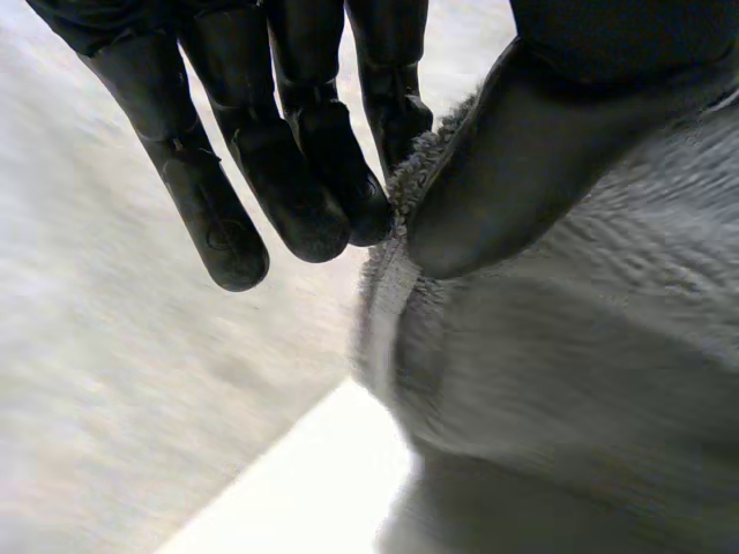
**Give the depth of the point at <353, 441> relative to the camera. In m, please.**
0.417 m

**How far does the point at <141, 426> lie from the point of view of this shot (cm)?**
46.3 cm

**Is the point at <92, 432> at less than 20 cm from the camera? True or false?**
false

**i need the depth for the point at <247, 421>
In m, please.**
0.523 m

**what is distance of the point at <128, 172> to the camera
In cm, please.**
52.7 cm

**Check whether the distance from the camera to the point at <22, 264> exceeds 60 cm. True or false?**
false

